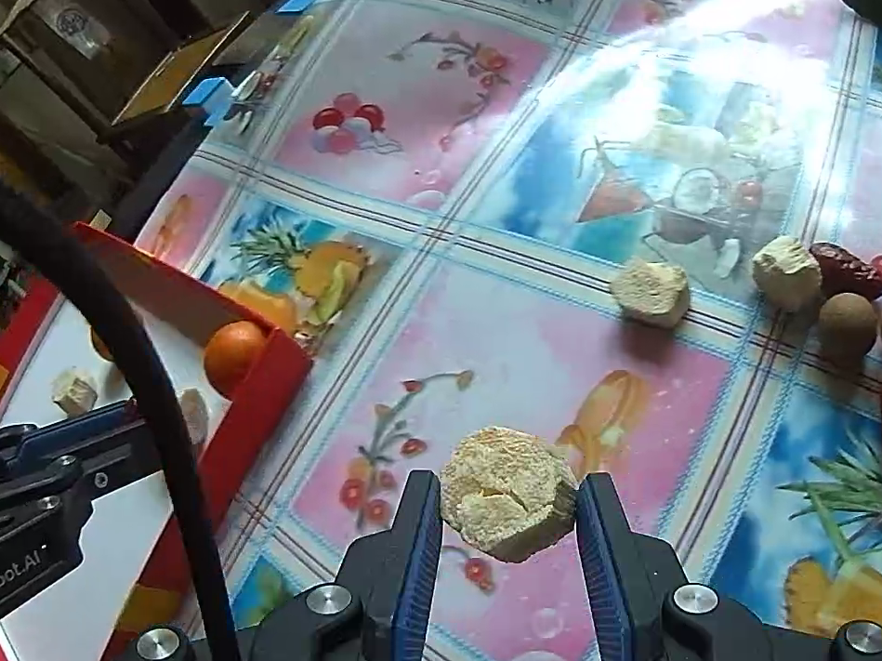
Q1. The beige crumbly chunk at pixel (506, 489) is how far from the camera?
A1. 11.9cm

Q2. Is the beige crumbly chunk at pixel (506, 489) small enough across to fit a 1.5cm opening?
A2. no

